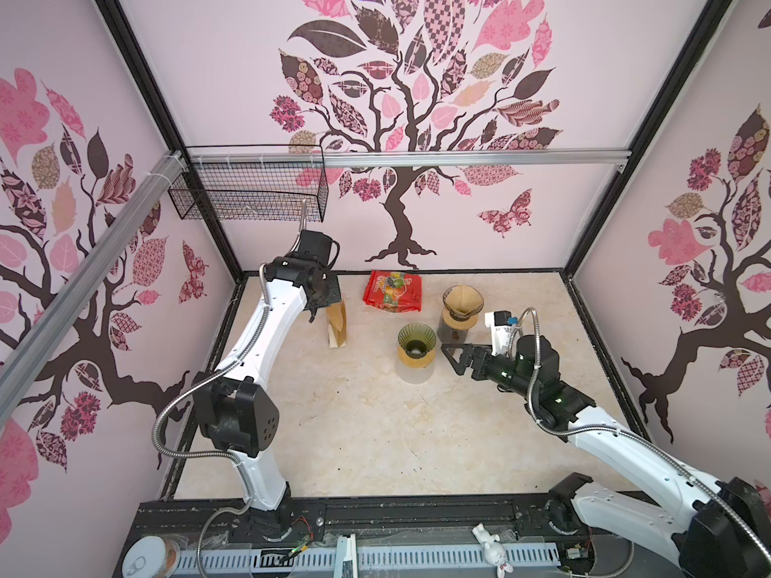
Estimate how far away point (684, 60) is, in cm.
76.5
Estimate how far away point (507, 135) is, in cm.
92.7
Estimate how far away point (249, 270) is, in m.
1.268
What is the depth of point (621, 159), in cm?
95.5
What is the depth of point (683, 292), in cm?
80.8
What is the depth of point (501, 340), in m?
0.712
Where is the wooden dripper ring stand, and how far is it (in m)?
(451, 321), 0.967 m
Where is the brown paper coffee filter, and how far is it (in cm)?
(463, 298), 97.8 cm
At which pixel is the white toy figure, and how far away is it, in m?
(491, 544), 0.704 m
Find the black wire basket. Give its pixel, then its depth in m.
(234, 184), 0.969 m
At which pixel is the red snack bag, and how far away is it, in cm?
(389, 291), 111.7 cm
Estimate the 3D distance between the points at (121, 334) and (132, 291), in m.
0.097
